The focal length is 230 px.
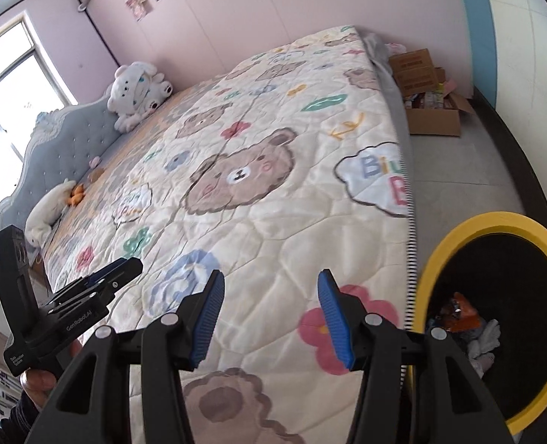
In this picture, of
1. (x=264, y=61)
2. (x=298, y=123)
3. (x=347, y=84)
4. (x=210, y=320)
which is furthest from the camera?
(x=264, y=61)

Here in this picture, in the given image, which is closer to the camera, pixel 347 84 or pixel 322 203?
pixel 322 203

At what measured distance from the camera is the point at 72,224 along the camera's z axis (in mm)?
818

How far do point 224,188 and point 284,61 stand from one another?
92.8 centimetres

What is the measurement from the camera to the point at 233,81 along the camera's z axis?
3.419 feet

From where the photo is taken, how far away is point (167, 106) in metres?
1.55

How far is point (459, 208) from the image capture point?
2.424ft

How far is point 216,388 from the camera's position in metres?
0.18

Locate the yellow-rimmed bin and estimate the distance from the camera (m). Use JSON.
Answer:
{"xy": [455, 231], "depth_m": 0.207}

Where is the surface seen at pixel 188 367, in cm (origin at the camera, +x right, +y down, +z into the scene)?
(-2.9, 5.1, 6.5)

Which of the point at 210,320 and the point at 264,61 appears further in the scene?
the point at 264,61

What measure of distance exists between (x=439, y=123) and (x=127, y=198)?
1.48 meters

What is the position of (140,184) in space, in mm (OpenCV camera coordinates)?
(-389, -108, 594)

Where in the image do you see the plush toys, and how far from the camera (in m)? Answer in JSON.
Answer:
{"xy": [137, 91], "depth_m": 1.579}

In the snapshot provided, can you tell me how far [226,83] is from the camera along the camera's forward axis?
3.471 ft

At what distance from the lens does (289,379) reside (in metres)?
0.17

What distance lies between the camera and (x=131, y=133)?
1559 mm

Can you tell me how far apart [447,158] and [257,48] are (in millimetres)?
1431

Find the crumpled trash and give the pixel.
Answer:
[466,323]

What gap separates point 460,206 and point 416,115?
1.932 ft
